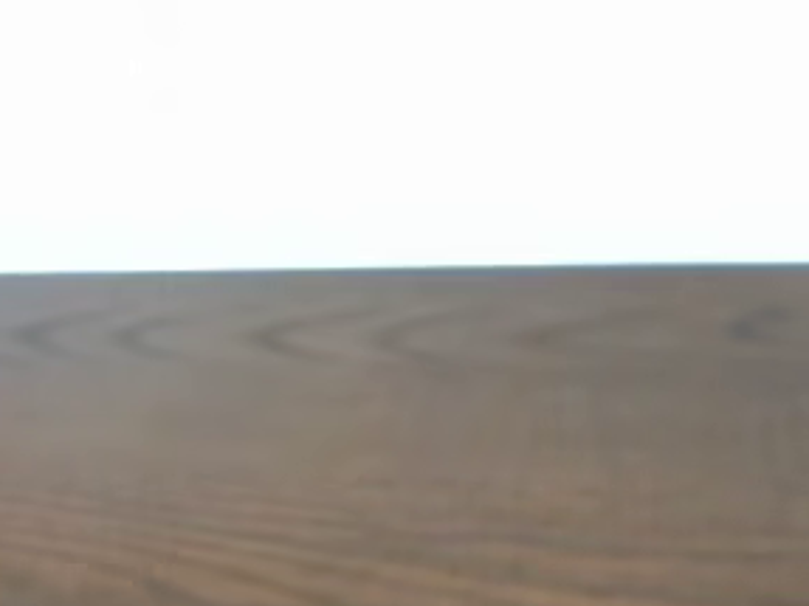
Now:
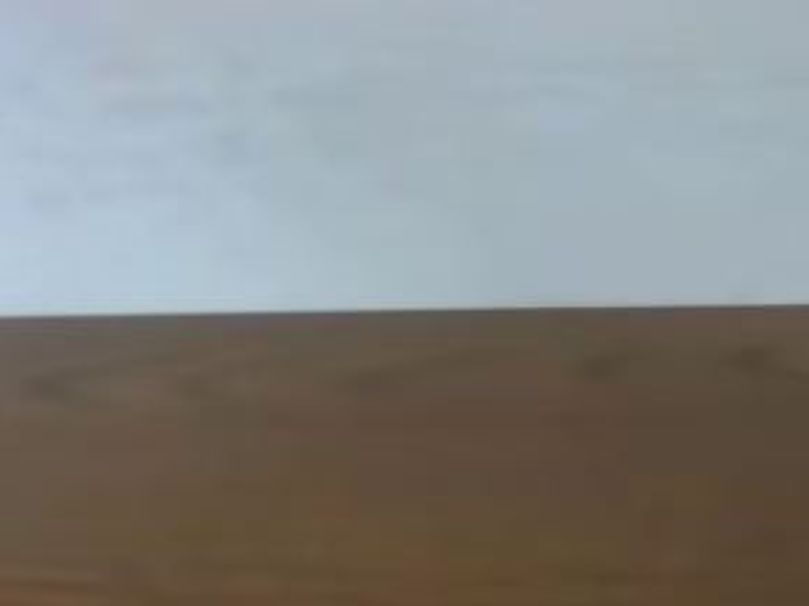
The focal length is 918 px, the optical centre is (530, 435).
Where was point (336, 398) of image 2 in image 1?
[512, 356]
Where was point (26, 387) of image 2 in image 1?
[251, 341]
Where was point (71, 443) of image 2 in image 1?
[296, 395]
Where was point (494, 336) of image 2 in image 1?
[649, 294]
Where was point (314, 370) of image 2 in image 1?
[490, 327]
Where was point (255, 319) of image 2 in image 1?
[434, 275]
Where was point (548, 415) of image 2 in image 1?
[699, 376]
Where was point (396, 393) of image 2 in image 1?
[563, 351]
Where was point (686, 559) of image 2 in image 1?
out of view
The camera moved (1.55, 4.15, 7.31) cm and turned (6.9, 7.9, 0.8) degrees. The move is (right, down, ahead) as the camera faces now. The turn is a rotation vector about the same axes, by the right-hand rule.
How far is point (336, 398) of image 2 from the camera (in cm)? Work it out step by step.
Same point in image 1: (512, 356)
Lens distortion: small
Corrected for the turn = (512, 356) rotated by (-6.9, -7.9, -0.8) degrees = (384, 468)
Shift in y = 468 - 398 = 70 px
Pixels from centre = 468 - 435 = 33 px
Depth = (focal length · move down - pixels from centre · move ahead) / shift = (918 · 4.15 - 33 · 7.31) / 70 = (3809.7 - 241.23) / 70 = 3568.47 / 70 = 51.0 cm
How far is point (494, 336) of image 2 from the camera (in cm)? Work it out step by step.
Same point in image 1: (649, 294)
Lens distortion: small
Corrected for the turn = (649, 294) rotated by (-6.9, -7.9, -0.8) degrees = (520, 406)
Shift in y = 406 - 336 = 70 px
Pixels from centre = 406 - 435 = -29 px
Depth = (focal length · move down - pixels from centre · move ahead) / shift = (918 · 4.15 - (-29) · 7.31) / 70 = (3809.7 - (-211.99)) / 70 = 4021.69 / 70 = 57.5 cm
